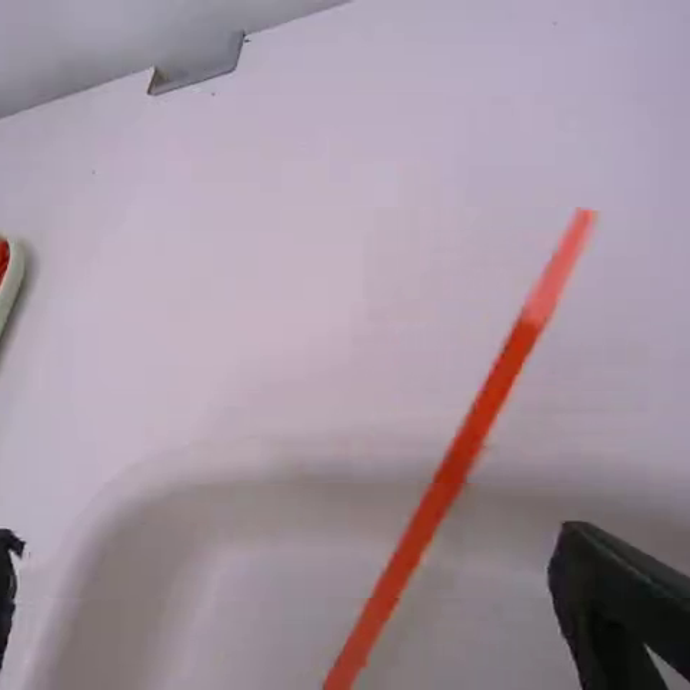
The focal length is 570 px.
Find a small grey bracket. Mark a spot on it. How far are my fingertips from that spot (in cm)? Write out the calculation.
Where the fingertips would meet: at (287, 558), depth ≈ 9.5 cm
Small grey bracket: at (168, 79), depth ≈ 36.1 cm
Forward = object depth - fingertip depth = 36.1 - 9.5 = 26.6 cm
Right of the fingertips ≈ -7.5 cm
Down from the fingertips ≈ -21.0 cm
Total distance = sqrt(forward^2 + right^2 + down^2) = sqrt(26.6^2 + (-7.5)^2 + (-21.0)^2) = 34.7 cm
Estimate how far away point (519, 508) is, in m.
0.14
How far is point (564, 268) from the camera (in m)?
0.19
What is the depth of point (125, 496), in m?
0.17
